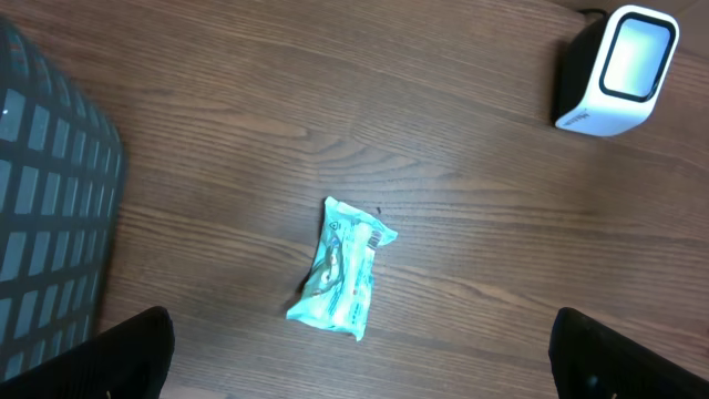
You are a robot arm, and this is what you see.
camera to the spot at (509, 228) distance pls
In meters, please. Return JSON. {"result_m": 0.425}
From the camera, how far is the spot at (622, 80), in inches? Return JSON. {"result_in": 15.3}
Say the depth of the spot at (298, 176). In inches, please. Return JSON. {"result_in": 15.2}
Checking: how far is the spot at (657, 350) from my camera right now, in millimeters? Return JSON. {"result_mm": 448}
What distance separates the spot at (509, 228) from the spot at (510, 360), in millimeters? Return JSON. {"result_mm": 152}
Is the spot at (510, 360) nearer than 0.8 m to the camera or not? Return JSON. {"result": true}
